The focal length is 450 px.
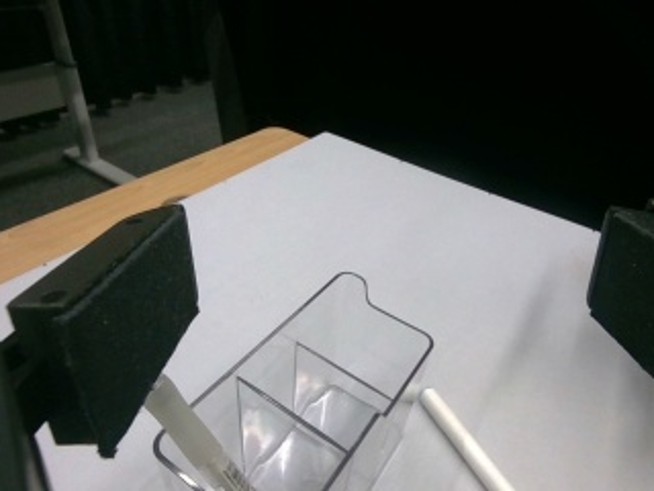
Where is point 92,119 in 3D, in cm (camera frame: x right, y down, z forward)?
(-112.5, -60.7, 222.0)

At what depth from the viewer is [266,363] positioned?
0.689 feet

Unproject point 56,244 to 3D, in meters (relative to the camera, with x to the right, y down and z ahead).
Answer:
(-0.253, -0.001, 0.433)

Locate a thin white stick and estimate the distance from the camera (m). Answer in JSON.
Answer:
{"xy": [184, 434], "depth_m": 0.162}

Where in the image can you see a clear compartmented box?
(336, 399)

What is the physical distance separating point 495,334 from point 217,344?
0.719 feet

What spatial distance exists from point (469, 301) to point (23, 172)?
1924 mm

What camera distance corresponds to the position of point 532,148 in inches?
29.22

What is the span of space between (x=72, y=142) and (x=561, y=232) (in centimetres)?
210.7

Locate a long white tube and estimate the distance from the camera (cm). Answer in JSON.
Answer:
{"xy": [462, 438], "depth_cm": 26.8}

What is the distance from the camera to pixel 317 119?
48.24 inches

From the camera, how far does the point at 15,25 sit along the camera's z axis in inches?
69.91

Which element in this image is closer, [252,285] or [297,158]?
[252,285]

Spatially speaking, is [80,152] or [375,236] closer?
[375,236]

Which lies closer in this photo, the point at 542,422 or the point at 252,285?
the point at 542,422

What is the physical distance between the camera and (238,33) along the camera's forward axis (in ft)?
4.601

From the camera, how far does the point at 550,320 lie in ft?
1.217

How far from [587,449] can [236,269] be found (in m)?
0.301

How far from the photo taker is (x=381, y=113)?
1014 mm

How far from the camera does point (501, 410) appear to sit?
29.8 centimetres
